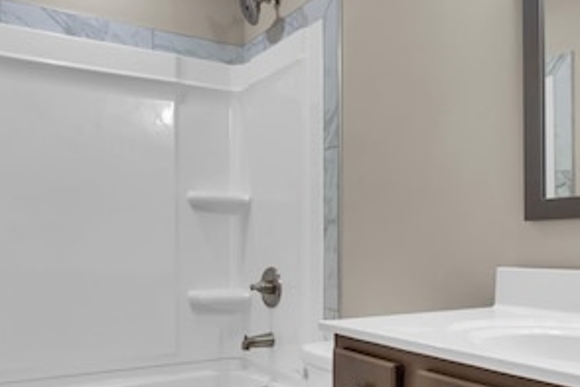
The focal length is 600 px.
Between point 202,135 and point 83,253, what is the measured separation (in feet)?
2.51

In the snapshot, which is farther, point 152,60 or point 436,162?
point 152,60

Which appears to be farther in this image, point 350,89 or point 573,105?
point 350,89

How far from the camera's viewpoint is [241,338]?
2.87m

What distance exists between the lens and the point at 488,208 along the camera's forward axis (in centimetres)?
161

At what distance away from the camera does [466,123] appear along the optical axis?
1.70 metres

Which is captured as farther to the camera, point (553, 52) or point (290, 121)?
point (290, 121)

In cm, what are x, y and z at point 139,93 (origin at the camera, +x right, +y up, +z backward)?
(-66, 43, -278)

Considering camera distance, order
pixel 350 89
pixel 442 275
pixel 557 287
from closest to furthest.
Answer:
pixel 557 287 → pixel 442 275 → pixel 350 89

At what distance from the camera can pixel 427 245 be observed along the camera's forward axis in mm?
1812

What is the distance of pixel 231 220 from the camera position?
2943 millimetres

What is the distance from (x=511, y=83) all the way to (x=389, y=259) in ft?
2.26

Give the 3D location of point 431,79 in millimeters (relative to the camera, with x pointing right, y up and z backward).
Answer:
(432, 340, -1839)

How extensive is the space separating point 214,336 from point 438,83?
1647 millimetres

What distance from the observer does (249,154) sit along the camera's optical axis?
2.87 metres

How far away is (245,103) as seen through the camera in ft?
9.58

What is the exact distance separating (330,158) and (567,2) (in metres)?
1.04

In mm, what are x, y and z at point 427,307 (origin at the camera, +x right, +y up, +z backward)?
(422, -349, -1799)

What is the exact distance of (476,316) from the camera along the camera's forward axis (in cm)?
135

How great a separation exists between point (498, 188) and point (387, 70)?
632 millimetres

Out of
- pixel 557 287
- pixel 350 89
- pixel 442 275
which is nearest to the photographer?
pixel 557 287

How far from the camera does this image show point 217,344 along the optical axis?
2844 mm

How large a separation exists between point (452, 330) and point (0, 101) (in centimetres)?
211
